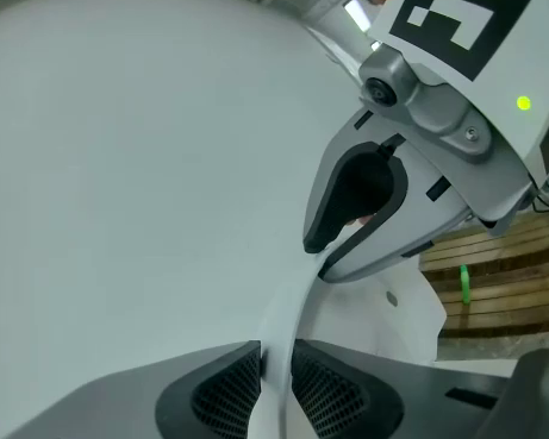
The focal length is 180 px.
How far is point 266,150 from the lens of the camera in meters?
0.417

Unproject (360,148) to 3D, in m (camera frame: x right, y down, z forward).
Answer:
(0.052, -0.045, 0.104)

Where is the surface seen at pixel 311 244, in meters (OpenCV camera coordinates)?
(0.028, 0.019, 0.134)

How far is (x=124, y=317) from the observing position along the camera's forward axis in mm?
168

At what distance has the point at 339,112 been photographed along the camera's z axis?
2.751ft

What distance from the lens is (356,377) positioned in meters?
0.045

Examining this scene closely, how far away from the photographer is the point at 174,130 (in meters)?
0.302

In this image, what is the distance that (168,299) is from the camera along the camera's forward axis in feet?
0.683

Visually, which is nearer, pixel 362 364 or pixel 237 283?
pixel 362 364

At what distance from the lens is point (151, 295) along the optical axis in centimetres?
19.8

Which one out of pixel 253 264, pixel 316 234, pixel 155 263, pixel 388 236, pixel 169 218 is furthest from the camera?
pixel 253 264

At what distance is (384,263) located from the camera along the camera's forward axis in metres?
0.084

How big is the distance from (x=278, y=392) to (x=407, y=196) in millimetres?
132

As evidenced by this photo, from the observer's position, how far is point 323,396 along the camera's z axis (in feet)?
0.184

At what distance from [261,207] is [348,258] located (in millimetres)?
264

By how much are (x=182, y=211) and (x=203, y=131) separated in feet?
0.580

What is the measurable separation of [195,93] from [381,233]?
1.529ft

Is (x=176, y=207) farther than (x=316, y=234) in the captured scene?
Yes

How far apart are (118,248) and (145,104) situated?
277 millimetres

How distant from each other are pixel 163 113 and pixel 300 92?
563 millimetres

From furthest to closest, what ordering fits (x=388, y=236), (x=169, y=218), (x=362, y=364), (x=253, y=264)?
(x=253, y=264)
(x=169, y=218)
(x=388, y=236)
(x=362, y=364)

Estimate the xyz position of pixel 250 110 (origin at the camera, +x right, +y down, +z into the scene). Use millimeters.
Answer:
(-61, -285, 442)
